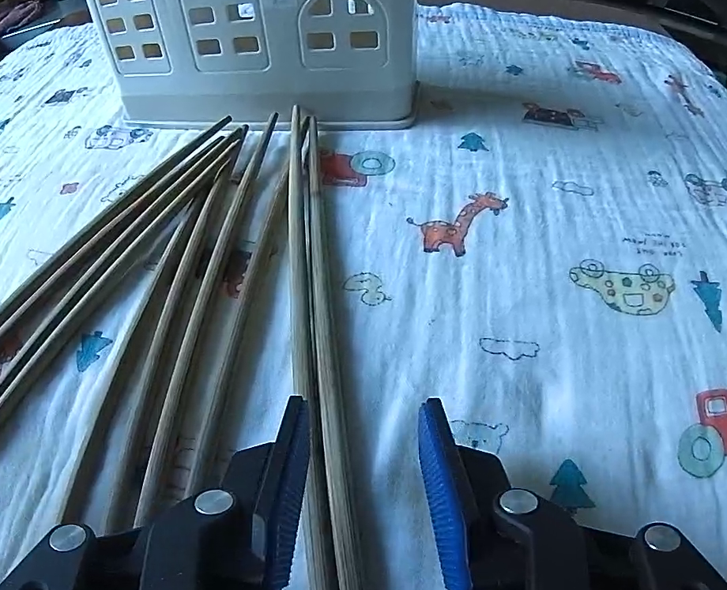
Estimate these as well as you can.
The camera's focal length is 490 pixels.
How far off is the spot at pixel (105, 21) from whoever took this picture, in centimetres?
22.1 cm.

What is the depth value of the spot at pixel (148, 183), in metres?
I'd say 0.224 m.

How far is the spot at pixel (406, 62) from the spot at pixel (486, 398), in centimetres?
17.3 cm or so.

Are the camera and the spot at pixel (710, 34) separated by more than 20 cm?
Yes

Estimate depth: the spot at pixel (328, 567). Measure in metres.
Depth: 0.122 m.

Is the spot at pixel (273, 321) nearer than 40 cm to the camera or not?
Yes

